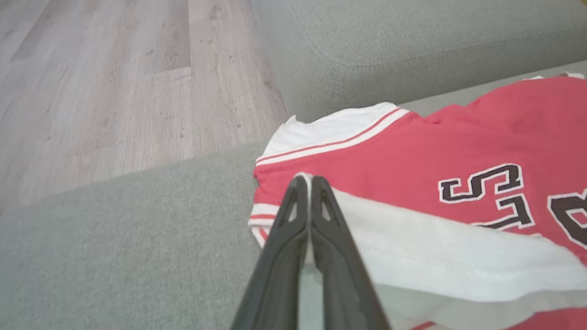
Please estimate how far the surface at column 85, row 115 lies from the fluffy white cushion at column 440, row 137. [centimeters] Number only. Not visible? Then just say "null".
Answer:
null
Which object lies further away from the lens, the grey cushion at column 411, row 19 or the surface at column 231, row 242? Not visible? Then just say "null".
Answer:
grey cushion at column 411, row 19
